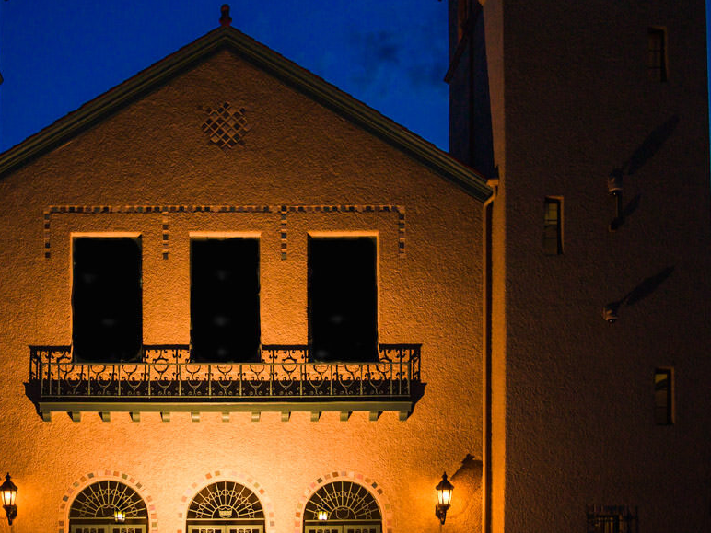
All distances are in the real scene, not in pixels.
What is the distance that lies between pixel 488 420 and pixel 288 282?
4083mm

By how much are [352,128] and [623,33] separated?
4.79 m

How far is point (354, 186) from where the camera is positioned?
1915cm

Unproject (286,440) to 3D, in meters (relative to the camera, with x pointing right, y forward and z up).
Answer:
(-1.15, 18.71, -2.91)

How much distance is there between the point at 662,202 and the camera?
1921 cm

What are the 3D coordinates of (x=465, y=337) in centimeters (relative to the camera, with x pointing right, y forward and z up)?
(184, 1926, -120)

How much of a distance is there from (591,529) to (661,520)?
114 cm

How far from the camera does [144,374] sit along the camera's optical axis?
717 inches

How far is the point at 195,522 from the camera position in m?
18.5

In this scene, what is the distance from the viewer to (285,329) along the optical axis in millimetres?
18771

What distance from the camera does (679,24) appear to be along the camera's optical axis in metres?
19.4

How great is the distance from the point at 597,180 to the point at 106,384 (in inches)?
347

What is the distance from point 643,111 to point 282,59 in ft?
20.1

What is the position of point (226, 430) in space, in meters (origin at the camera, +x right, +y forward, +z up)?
(-2.16, 18.58, -2.74)

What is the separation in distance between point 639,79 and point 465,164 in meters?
3.19

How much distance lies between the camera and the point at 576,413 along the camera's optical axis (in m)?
18.8

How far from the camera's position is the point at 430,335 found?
19.1 meters

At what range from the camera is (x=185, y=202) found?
18.7 meters
